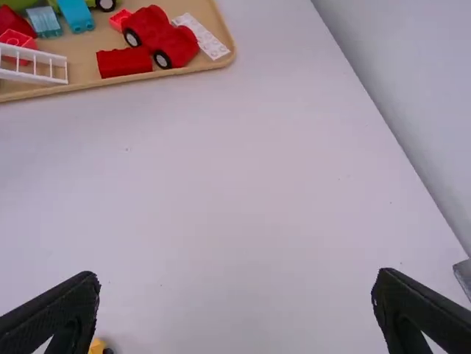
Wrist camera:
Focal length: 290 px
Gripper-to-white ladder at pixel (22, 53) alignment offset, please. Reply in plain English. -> To point right at the white ladder at pixel (22, 53), I need to shift 9.8 inches left and 2.4 inches up.
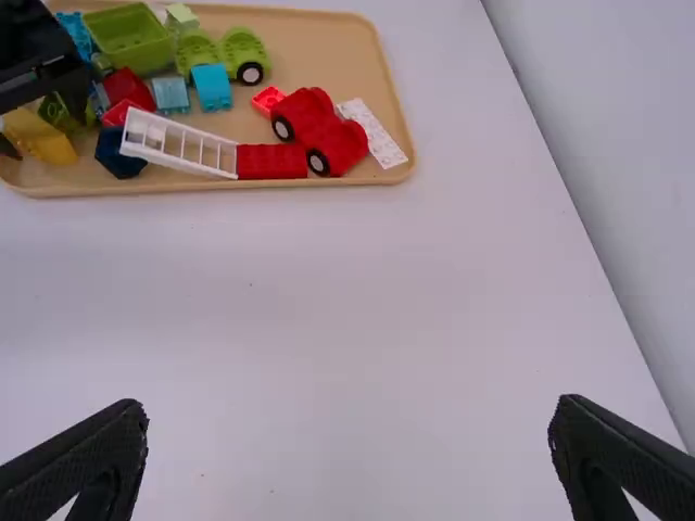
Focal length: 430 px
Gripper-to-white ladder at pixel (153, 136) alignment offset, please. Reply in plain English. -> To point right at the white ladder at pixel (153, 136), I need to shift 6.8 inches left and 0.5 inches up.
